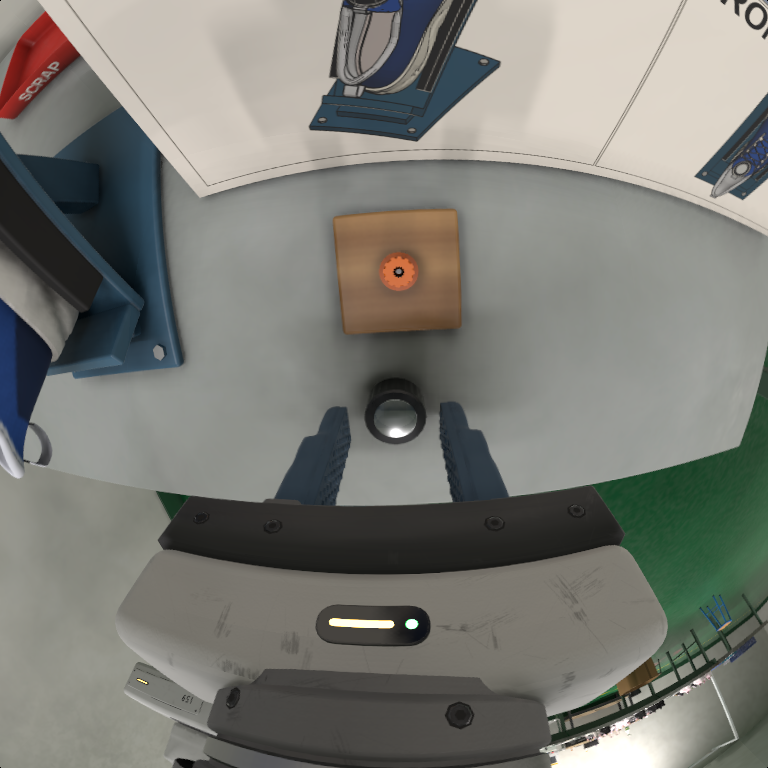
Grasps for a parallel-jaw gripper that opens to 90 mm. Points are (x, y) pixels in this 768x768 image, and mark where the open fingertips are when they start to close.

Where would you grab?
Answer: [[346, 404], [442, 407]]

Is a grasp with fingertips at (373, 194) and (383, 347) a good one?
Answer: Yes

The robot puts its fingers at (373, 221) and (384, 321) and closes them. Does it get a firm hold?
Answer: No

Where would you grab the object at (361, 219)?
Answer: [[318, 277], [478, 268]]

